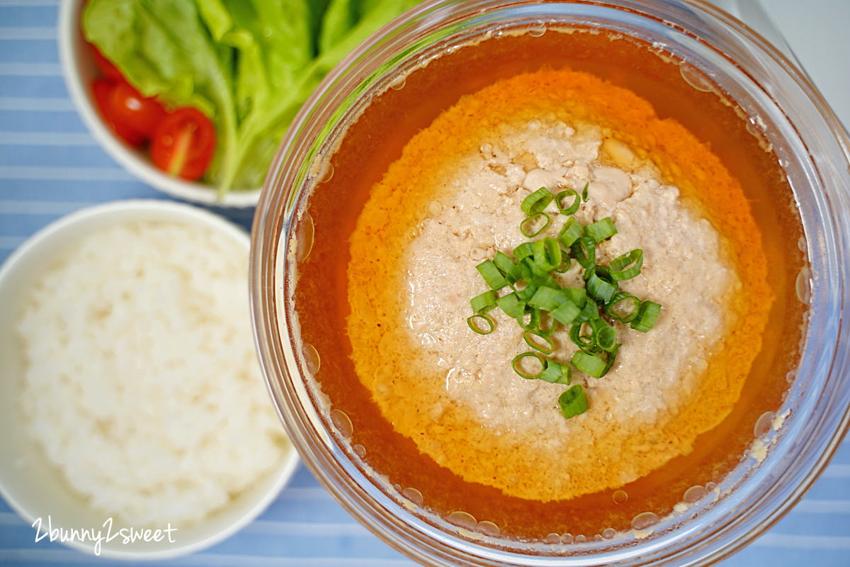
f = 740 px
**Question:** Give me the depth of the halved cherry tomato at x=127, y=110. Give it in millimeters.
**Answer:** 250 mm

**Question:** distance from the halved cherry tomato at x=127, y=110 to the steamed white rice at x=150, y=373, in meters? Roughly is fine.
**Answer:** 0.09 m

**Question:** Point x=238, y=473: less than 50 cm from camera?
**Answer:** yes

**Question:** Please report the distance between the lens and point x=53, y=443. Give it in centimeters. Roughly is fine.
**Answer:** 26 cm

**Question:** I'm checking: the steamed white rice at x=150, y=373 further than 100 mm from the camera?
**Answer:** yes

